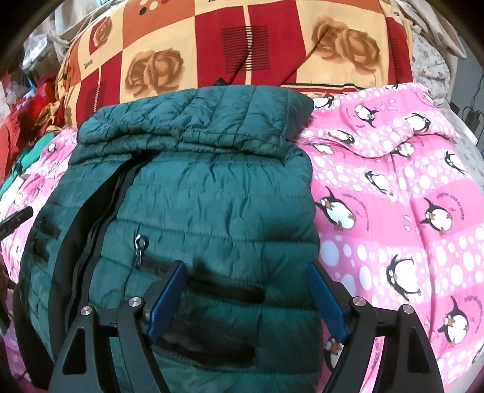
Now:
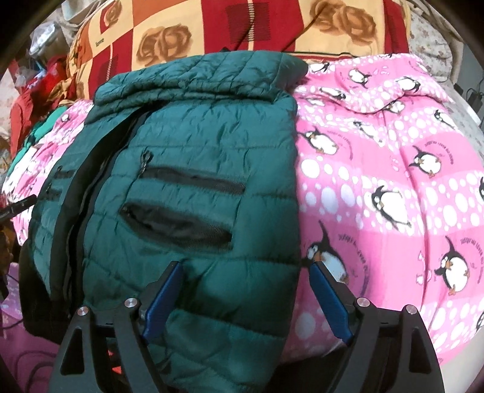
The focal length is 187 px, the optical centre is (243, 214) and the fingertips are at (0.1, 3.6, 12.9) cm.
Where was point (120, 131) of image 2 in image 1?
[106, 192]
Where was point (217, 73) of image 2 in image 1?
[217, 119]
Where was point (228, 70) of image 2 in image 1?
[229, 116]
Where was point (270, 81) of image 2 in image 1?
[280, 133]
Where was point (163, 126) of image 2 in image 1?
[156, 194]
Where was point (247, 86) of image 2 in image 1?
[255, 141]
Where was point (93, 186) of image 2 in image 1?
[83, 265]
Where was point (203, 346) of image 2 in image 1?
out of view
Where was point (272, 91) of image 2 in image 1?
[283, 147]
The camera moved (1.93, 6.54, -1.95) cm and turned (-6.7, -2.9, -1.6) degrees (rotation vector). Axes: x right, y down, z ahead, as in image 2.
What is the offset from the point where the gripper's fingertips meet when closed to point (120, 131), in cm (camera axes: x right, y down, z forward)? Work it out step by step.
Match in image 1: (106, 192)
Lens distortion: too large to triangulate
Depth by eye ≈ 20.4 cm
Right of the camera ≈ -17.5 cm
Down from the camera ≈ -11.8 cm
Offset = (right, down, depth) - fingertips = (-17.5, -11.8, 20.4) - (0.1, 3.6, 12.9) = (-17.6, -15.4, 7.5) cm
Would the fingertips close on that exact spot? no
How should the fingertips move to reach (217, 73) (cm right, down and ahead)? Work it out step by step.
Match in image 1: (217, 119)
Lens distortion: too large to triangulate
Depth by eye ≈ 21.8 cm
Right of the camera ≈ -3.9 cm
Down from the camera ≈ -20.9 cm
Offset = (right, down, depth) - fingertips = (-3.9, -20.9, 21.8) - (0.1, 3.6, 12.9) = (-4.0, -24.5, 8.9) cm
Would the fingertips close on that exact spot? no
